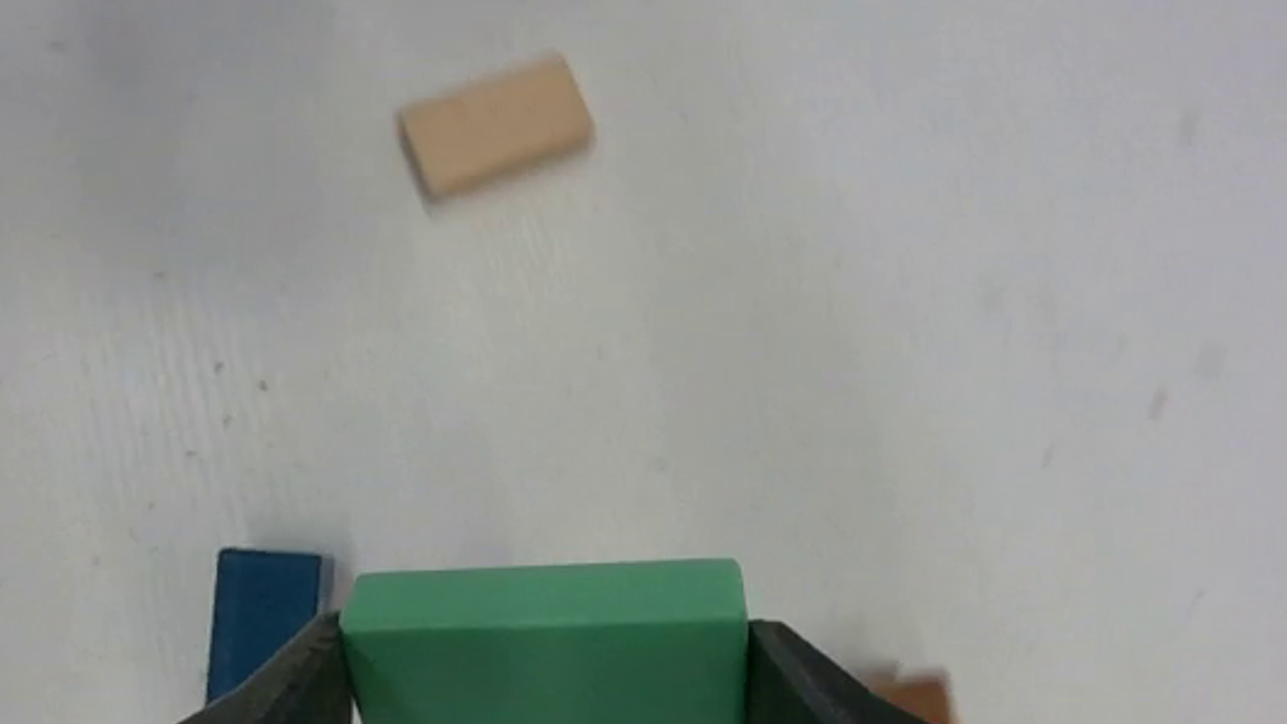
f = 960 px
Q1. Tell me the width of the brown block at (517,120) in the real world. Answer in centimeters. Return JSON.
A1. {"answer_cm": 3.0}

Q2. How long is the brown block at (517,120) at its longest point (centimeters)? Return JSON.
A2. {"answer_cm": 6.0}

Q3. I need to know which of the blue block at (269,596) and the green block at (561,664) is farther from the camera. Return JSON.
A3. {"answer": "blue block"}

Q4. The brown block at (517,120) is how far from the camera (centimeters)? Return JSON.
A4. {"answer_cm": 31.6}

